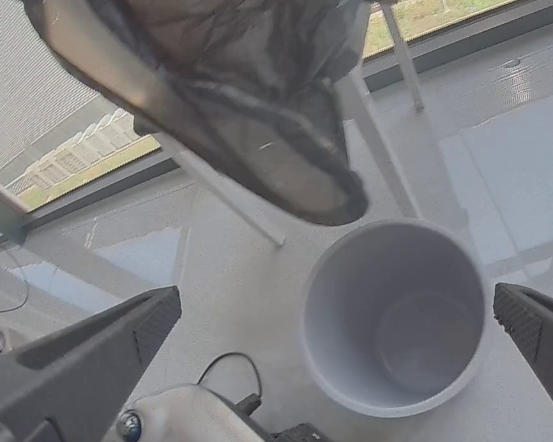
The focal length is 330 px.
closest to lens, the point at 48,125 or the point at 153,265: point at 153,265
closer to viewer the point at 396,46 vs the point at 184,331: point at 396,46
further back: the point at 80,132 or the point at 409,85: point at 80,132
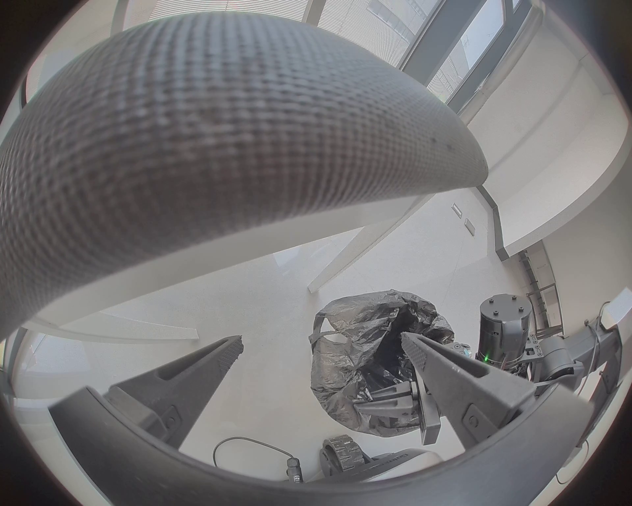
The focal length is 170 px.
closest to lens, the point at 184,290 or the point at 423,255: point at 184,290
closer to viewer the point at 354,287 vs the point at 260,381: point at 260,381
further back: the point at 353,333 or the point at 354,253: point at 354,253
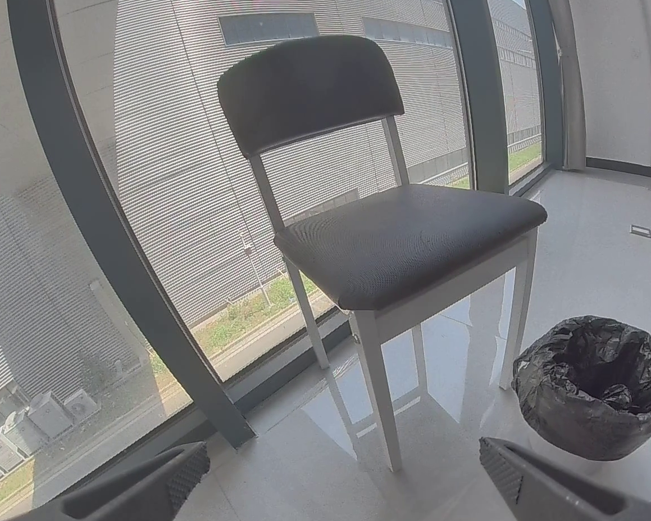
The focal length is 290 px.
closest to lens, the point at 312,334 or the point at 493,153: point at 312,334
closer to viewer the point at 391,439 vs the point at 570,117: point at 391,439
further back: the point at 500,214 or the point at 419,140: point at 419,140
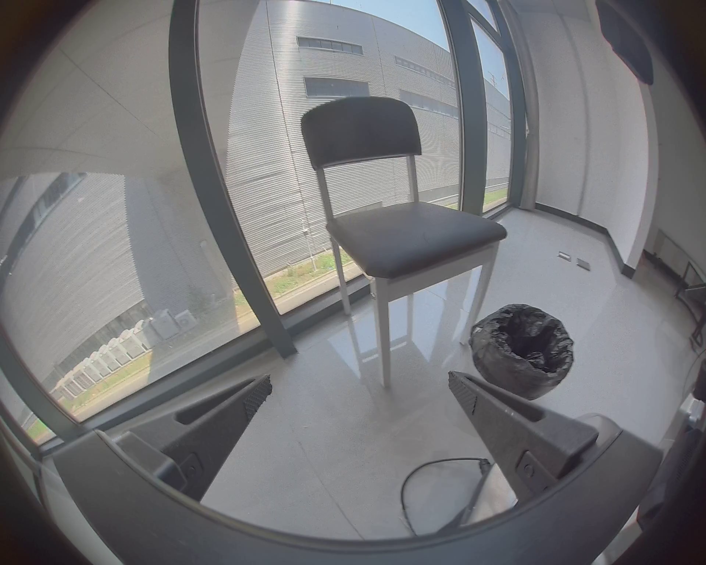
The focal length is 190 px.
closest to lens, the point at 512,160 or the point at 293,194: point at 293,194
closer to viewer the point at 473,334 vs the point at 506,355: point at 506,355
further back: the point at 279,133 or the point at 479,387: point at 279,133
